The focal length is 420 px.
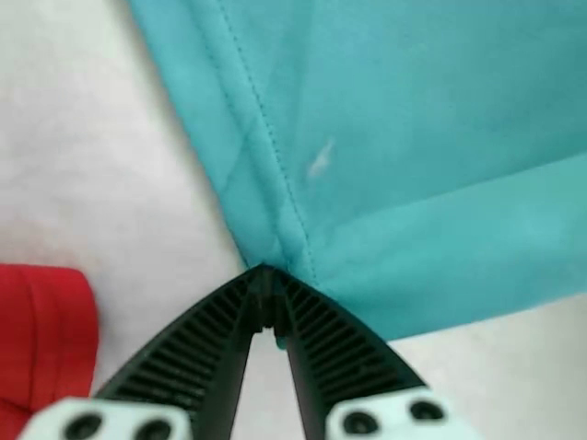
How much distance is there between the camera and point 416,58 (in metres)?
0.107

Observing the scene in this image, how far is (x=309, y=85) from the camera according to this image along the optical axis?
11.0 centimetres

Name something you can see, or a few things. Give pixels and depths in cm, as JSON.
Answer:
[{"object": "table", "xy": [92, 137], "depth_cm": 11.7}, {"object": "red shirt", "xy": [41, 321], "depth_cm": 11.3}, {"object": "teal shirt", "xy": [414, 137], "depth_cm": 11.2}]

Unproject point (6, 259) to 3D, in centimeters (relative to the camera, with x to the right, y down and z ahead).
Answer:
(-8.7, 1.2, 12.7)

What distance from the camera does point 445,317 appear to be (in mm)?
122

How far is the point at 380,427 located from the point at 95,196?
0.097 metres

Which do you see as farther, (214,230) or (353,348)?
(214,230)

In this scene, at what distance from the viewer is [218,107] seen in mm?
114

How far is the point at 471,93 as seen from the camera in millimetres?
109

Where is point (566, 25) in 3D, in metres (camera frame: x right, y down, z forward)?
(0.066, -0.047, 0.100)

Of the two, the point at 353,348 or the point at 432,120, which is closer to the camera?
the point at 353,348

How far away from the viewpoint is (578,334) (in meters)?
0.122

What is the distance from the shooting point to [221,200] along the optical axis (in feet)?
0.388

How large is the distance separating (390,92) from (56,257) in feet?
0.355

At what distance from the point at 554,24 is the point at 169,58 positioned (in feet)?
0.314

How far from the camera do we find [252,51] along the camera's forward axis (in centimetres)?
10.9

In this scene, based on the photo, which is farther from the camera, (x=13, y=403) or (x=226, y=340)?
(x=13, y=403)

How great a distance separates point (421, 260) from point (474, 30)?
6.0 cm
